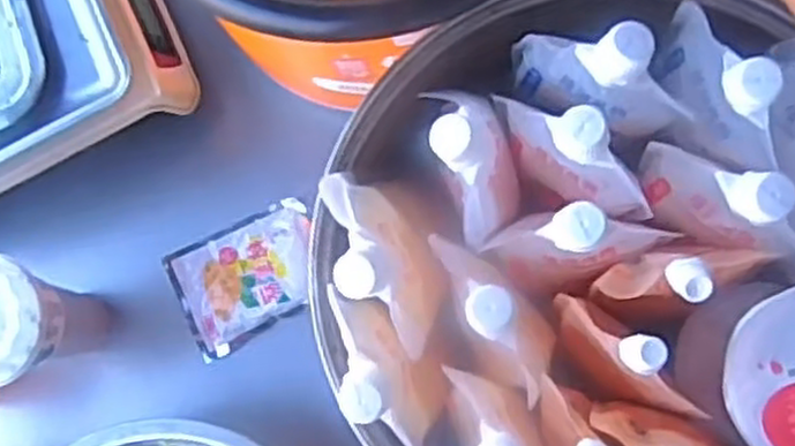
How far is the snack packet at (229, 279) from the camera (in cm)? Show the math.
Opposite edges: (176, 295), (311, 230)
Physical span ≈ 11.6 cm
Span in the image = sqrt((311 - 176)^2 + (295 - 230)^2) = 150 px
Focal length ≈ 900 px
Distance from the camera = focal length * physical span / span in the image = 900 * 11.6 / 150 = 69.6 cm
